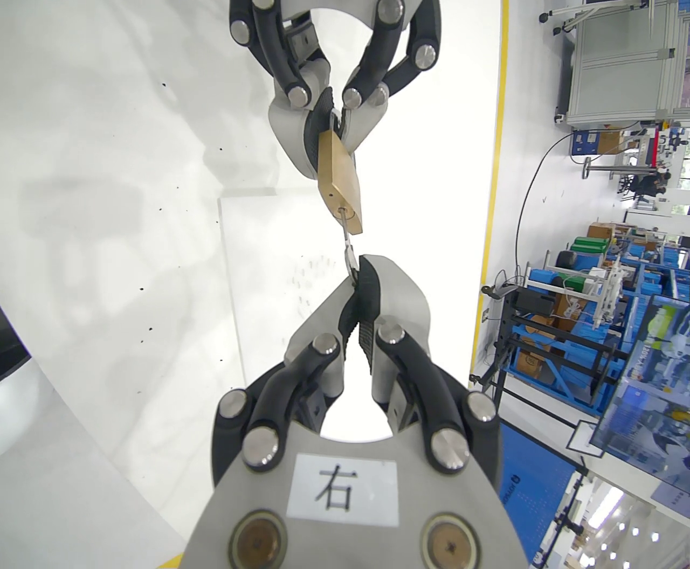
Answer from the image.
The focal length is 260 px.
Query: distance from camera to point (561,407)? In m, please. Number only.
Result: 2.80
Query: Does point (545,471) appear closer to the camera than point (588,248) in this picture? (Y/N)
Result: Y
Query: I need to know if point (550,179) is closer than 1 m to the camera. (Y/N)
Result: N
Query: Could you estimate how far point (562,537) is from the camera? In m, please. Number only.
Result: 2.37
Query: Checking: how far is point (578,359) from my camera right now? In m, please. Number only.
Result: 2.50
